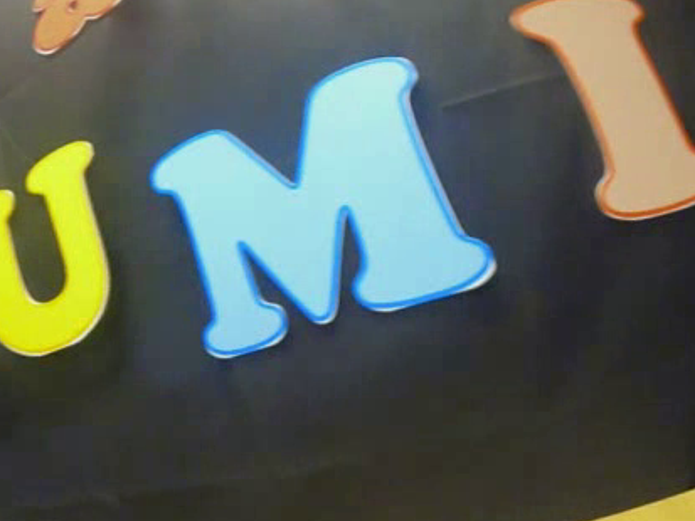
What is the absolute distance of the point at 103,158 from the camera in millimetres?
691

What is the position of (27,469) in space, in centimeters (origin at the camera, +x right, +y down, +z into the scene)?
(-52.9, 36.6, 71.4)

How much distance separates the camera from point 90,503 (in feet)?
2.255

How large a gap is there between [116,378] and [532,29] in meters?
0.725

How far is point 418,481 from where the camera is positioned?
58.2 cm

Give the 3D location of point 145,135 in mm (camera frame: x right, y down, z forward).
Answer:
(-261, -200, 674)

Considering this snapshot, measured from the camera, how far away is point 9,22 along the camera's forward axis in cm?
75.9

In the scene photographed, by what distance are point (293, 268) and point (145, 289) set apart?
210 mm

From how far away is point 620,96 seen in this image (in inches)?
20.27

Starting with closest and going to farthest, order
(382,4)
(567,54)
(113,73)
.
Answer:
(567,54) → (382,4) → (113,73)

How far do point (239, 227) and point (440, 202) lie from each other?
0.767 feet

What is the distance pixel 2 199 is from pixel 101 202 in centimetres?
21.4

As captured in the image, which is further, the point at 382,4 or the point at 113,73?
the point at 113,73

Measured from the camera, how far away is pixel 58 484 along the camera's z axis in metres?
0.700

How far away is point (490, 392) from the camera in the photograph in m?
0.561

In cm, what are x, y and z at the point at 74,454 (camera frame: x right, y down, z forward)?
(-41.5, 31.7, 69.3)

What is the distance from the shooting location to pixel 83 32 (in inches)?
28.07

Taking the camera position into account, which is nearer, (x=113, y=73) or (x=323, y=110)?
(x=323, y=110)

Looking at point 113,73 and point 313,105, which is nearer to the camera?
point 313,105

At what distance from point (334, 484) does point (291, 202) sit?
0.387 metres

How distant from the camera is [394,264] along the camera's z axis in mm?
580

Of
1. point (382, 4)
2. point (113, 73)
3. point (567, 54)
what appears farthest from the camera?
point (113, 73)

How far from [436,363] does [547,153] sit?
286 mm
